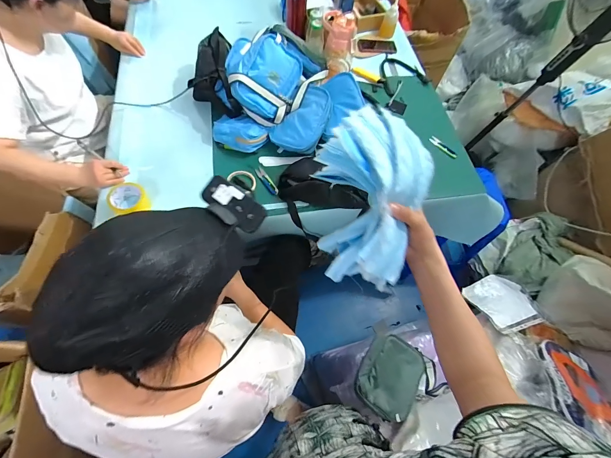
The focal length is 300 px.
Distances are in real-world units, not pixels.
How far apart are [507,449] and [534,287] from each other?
48.60 inches

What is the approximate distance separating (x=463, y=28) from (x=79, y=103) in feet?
5.202

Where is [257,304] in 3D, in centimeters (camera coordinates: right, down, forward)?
(-12.4, 19.4, 76.2)

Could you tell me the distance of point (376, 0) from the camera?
1.263 metres

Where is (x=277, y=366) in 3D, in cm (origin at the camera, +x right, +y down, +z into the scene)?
(-5.2, 25.3, 54.6)

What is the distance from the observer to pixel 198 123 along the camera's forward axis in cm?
101.8

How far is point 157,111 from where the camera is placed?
1026 mm

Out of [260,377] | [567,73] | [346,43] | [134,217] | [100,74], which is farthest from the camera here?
[100,74]

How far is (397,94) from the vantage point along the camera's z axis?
1089mm

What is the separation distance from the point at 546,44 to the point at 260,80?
148.7 cm

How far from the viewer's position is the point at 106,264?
30.1 cm

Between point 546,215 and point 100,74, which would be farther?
point 100,74

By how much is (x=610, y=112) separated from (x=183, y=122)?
1432 mm

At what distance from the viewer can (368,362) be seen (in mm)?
895

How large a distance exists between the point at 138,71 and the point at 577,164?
5.592 feet

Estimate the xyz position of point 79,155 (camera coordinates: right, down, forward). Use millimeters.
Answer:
(-837, -273, 1100)

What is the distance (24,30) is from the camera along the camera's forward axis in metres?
0.795

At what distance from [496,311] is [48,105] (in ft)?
5.371

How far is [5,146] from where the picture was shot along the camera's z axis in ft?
2.638

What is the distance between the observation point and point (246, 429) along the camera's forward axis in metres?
0.521

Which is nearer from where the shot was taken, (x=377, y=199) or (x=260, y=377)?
(x=377, y=199)

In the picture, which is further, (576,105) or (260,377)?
(576,105)

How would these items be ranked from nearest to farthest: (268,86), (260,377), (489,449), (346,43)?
(489,449) < (260,377) < (268,86) < (346,43)
